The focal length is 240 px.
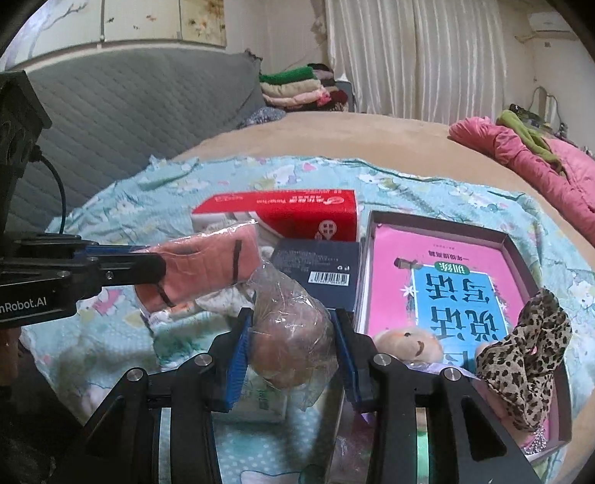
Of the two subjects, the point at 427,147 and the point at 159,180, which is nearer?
the point at 159,180

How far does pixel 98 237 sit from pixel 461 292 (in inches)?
24.31

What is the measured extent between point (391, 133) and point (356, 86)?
1846 mm

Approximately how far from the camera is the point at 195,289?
14.6 centimetres

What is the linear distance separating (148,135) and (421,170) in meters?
0.923

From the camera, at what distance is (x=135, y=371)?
60mm

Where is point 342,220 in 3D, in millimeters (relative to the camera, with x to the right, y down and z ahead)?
(40, -19, 210)

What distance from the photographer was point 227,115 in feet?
3.920

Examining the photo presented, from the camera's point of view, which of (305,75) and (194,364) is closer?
(194,364)

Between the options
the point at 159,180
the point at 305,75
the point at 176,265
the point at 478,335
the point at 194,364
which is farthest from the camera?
the point at 305,75

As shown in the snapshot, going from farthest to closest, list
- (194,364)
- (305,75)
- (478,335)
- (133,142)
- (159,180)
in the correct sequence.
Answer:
(305,75)
(133,142)
(159,180)
(478,335)
(194,364)

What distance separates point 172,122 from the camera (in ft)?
2.682

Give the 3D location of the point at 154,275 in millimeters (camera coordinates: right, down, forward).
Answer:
(-85, 19, 123)

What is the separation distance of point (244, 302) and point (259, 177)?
0.383 meters

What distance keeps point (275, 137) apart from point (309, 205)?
74.2 cm

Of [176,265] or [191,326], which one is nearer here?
[176,265]

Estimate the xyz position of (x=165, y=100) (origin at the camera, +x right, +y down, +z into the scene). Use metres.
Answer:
(-0.553, -0.607, 0.756)

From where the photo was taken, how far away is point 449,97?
1.950 meters

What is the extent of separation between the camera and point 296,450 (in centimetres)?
11.8

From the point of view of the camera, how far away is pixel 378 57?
191.6 centimetres

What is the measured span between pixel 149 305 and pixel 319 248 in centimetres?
14.0

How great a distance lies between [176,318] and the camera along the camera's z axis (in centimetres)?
20.5

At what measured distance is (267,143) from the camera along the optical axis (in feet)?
2.580
